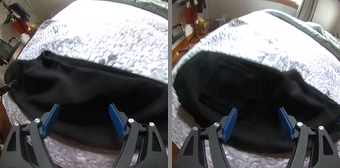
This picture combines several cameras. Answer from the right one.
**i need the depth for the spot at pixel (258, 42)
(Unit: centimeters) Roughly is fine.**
33cm

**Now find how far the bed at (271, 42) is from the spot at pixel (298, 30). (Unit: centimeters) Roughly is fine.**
78cm

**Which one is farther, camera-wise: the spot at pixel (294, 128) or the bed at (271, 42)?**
the bed at (271, 42)

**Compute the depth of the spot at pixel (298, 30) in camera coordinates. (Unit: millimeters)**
734mm

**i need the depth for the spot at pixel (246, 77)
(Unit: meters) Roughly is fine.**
0.16m

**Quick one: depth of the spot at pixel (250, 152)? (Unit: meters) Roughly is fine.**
0.12m

